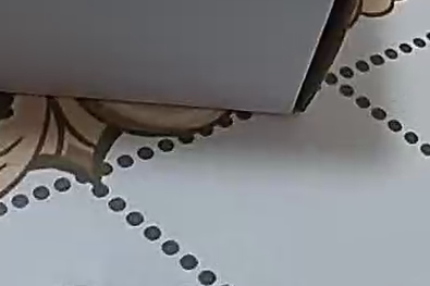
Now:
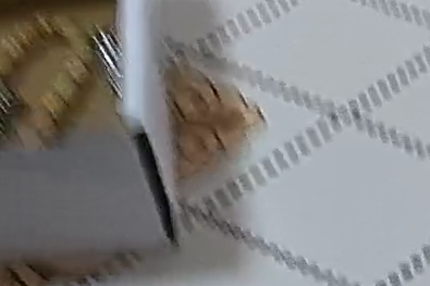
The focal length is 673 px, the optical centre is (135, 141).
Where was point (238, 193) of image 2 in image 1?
[383, 69]
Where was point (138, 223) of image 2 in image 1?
[276, 60]
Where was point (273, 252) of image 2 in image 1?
[421, 147]
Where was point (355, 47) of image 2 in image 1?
out of view
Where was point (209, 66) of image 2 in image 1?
out of view
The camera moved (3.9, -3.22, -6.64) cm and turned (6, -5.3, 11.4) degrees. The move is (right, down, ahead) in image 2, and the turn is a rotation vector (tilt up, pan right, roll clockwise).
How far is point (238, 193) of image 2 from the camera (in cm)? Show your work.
Same point in image 1: (383, 69)
Lens distortion: too large to triangulate
Depth ≈ 21.9 cm
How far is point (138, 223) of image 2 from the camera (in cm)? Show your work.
Same point in image 1: (276, 60)
Lens distortion: small
With the camera's turn undone = (276, 60) rotated by (-6, 5.3, -11.4) degrees = (328, 97)
Disparity in x = 328 - 138 = 190 px
Pixels from centre = 328 - 135 = 193 px
Depth = (focal length · move right - pixels from centre · move ahead) / disparity = (673 · 3.9 - 193 · (-6.64)) / 190 = (2624.7 - (-1281.52)) / 190 = 3906.22 / 190 = 20.6 cm
